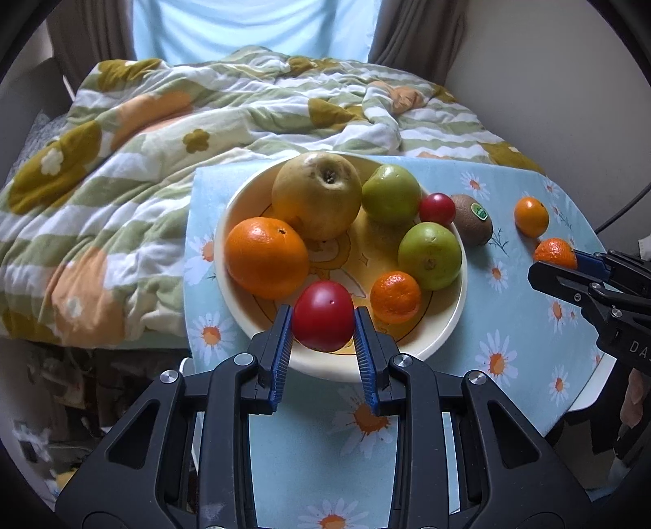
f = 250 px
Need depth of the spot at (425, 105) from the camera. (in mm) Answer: 797 mm
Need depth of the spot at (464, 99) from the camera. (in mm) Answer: 1003 mm
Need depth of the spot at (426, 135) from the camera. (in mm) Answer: 690 mm
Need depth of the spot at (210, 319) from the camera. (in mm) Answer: 169 mm
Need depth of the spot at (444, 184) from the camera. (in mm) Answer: 288 mm
